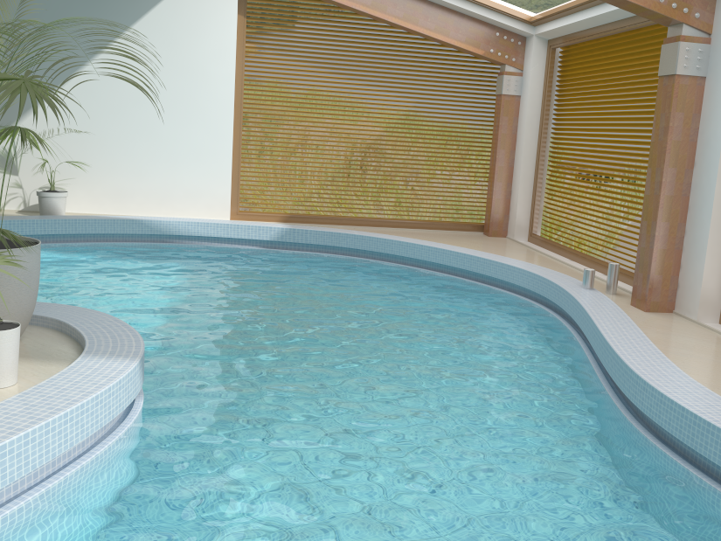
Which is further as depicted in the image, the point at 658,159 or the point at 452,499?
the point at 658,159

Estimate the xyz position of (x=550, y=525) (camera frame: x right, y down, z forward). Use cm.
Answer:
(89, 120, 362)

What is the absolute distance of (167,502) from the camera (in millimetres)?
3642

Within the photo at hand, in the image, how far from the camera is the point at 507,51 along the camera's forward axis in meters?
11.6

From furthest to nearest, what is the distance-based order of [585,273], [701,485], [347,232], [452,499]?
[347,232] → [585,273] → [701,485] → [452,499]

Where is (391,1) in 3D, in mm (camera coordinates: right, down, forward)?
(459, -3919, 11242)

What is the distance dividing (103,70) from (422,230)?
208 inches

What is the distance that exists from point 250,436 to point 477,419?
1.46 meters

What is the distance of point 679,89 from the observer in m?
6.90

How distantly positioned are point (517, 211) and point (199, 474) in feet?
28.4

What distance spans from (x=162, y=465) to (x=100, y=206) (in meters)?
8.27

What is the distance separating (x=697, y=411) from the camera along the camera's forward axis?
14.2 feet

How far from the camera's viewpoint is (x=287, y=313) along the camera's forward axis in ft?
24.3

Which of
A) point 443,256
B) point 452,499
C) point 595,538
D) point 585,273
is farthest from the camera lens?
point 443,256

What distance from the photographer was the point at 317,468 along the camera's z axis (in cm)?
409

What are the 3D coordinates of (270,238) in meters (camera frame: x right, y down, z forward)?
(-1.28, -0.46, 11.06)

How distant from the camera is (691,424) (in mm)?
4320

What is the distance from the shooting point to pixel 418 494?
386cm

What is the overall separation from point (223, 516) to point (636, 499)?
2075 millimetres

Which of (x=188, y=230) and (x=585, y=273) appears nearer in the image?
(x=585, y=273)

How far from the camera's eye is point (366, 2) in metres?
11.2

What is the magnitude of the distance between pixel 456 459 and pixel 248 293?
14.1 ft

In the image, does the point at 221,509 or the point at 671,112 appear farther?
the point at 671,112
